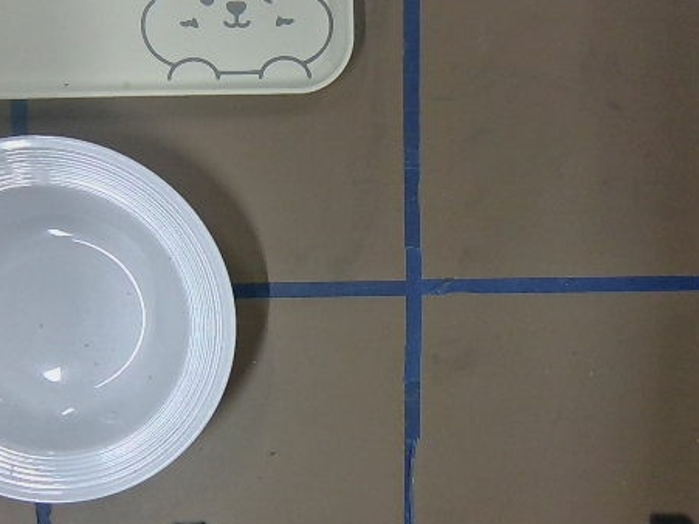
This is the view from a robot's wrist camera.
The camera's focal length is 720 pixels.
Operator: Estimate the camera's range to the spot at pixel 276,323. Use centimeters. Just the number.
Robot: 46.5
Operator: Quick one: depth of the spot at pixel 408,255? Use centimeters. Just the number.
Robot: 46.0
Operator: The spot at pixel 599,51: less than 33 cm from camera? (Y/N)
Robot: N
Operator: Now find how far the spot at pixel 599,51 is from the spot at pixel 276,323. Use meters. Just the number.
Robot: 0.267
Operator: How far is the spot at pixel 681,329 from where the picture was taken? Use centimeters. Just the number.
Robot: 46.6
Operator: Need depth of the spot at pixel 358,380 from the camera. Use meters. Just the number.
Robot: 0.469
